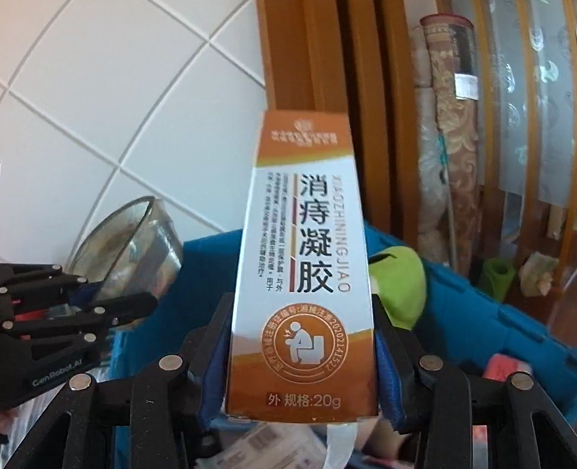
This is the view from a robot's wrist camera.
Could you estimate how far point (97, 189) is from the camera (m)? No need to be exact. 0.73
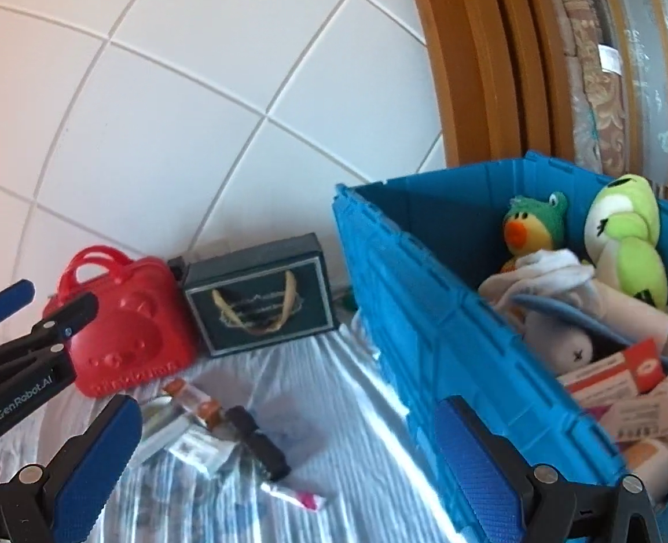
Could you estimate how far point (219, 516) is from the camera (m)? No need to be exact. 0.38
